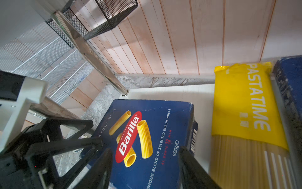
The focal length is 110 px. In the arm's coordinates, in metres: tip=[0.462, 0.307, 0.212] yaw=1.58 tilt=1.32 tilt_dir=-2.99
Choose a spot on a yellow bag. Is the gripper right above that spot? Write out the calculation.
Yellow bag: pixel (241, 101)
Spot straight below the gripper: (164, 168)
Offset right in the image ≈ 0.131 m
Offset up in the image ≈ 0.081 m
Image right, in the arm's axes = (cos(yaw), sin(yaw)) = (cos(1.58), sin(1.58)) = (-0.009, 1.000)
Image up, in the arm's axes = (-sin(yaw), cos(yaw)) = (-1.000, -0.009)
Move = offset right · image right + offset up · image up = 0.131 · (-0.009, 1.000) + 0.081 · (-1.000, -0.009) = (-0.082, 0.130) m
Target = tip + move = (0.462, 0.307) + (-0.082, 0.130) = (0.380, 0.437) m
Length of the move = √((-0.082)² + 0.130²) = 0.154 m
Lined up (within 0.02 m)? 0.154 ≥ 0.02, so no
